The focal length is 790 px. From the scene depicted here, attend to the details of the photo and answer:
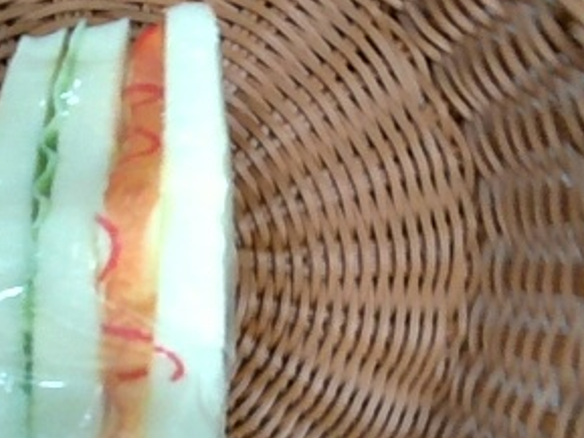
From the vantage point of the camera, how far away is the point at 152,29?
0.16 metres

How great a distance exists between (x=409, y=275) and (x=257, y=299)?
1.83 inches

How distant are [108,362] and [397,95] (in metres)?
0.14

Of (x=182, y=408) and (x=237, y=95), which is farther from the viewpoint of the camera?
(x=237, y=95)

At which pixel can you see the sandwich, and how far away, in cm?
[91, 334], 12.8 cm

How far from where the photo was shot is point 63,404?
0.407 feet

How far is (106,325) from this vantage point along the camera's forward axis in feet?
0.42

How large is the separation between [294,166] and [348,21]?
45 mm

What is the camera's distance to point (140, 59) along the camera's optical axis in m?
0.15

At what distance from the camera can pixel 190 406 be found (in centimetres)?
12.9

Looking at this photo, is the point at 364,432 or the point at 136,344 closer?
the point at 136,344

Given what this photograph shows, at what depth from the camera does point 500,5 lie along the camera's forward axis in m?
0.21

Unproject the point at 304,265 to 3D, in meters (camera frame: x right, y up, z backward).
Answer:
(0.003, -0.014, -0.241)

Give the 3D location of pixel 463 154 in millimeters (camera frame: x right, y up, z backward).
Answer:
(49, 19, -235)

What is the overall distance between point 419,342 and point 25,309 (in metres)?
0.15

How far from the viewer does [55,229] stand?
133 millimetres

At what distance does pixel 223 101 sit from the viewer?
152 millimetres
